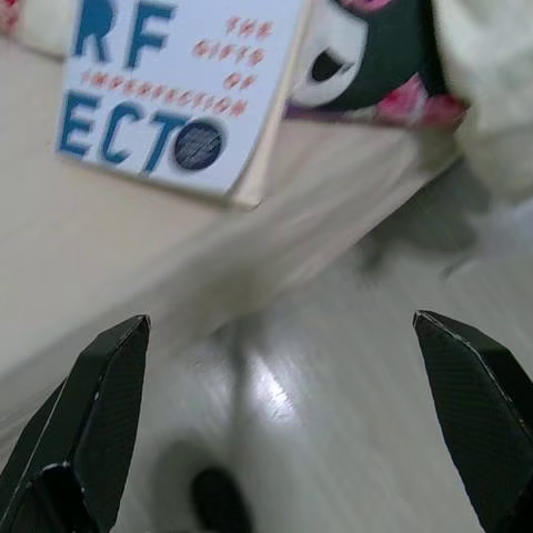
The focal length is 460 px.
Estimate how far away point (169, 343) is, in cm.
32.4
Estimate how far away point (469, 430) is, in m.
0.09
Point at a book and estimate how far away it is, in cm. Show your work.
Pixel: (179, 96)
Endpoints: (70, 50), (285, 106)
Size in the image = √((285 − 70)² + (106 − 50)²) = 222 px
Physical size ≈ 11.8 cm
Distance from the camera = focal length × physical size ÷ size in the image = 460 × 11.8 ÷ 222 = 24.5 cm
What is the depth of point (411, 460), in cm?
63.7
